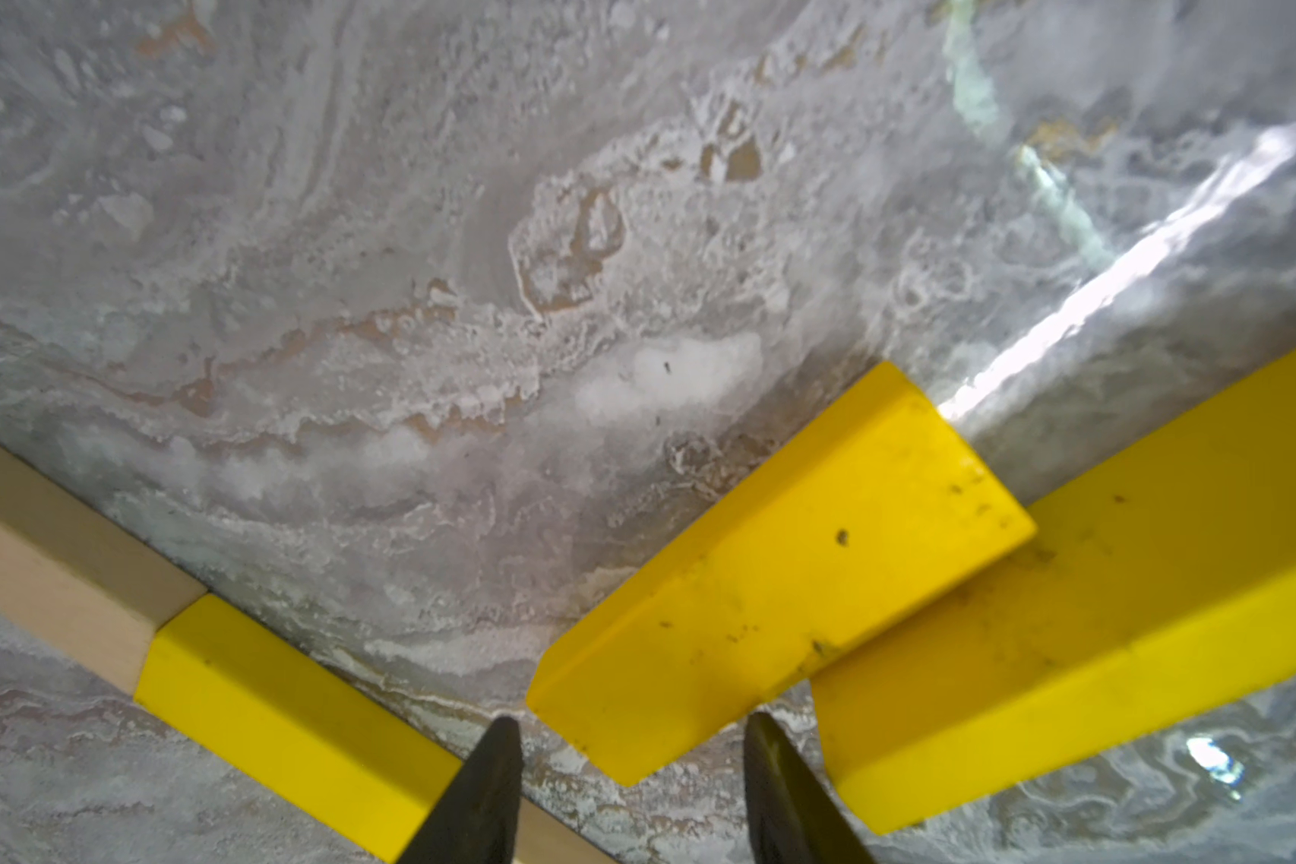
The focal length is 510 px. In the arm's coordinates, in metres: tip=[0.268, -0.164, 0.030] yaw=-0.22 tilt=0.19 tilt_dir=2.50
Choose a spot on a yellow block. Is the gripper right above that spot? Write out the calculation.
Yellow block: pixel (1188, 580)
Where the gripper would land: (637, 716)
Gap right in the image ≈ 0.069 m
Gap up in the image ≈ 0.045 m
Image right, in the arm's axes = (cos(yaw), sin(yaw)) = (cos(-0.22), sin(-0.22)) = (0.976, -0.218)
Image up, in the arm's axes = (-sin(yaw), cos(yaw)) = (0.218, 0.976)
Move = gap right × image right + gap up × image up = 0.069 × (0.976, -0.218) + 0.045 × (0.218, 0.976) = (0.077, 0.029) m
Goal = tip + move = (0.268, -0.164) + (0.077, 0.029) = (0.345, -0.135) m
Distance to move = √(0.077² + 0.029²) = 0.082 m
Lined up (within 0.02 m)? 0.082 ≥ 0.02, so no
